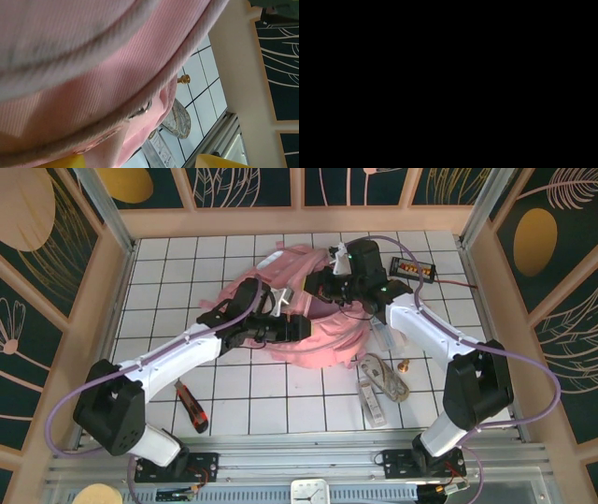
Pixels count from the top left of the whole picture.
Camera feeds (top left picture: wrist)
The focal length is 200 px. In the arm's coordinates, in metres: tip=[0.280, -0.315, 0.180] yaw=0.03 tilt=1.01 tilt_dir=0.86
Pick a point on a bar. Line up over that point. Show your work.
Bar: at (163, 153)
Going straight down, the gripper lands at: (114, 160)
Error right in the picture: about 0.221 m
Error up in the picture: about -0.017 m (as if seen from straight overhead; perspective puts the point's pixel above the landing spot)
Picture right, in the arm's axes = (cos(yaw), sin(yaw)) = (cos(0.03), sin(0.03)) = (1.000, 0.030)
Picture up, in the arm's axes = (-sin(yaw), cos(yaw)) = (-0.030, 1.000)
Move = error right * picture right + error up * picture up = 0.221 * (1.000, 0.030) + (-0.017) * (-0.030, 1.000) = (0.222, -0.010) m
Target = tip + move = (0.280, -0.315) + (0.222, -0.010) = (0.502, -0.325) m
Distance to move = sqrt(0.222^2 + (-0.010)^2) = 0.222 m
Lined up before moving (within 0.02 m)? 0.222 >= 0.02, so no
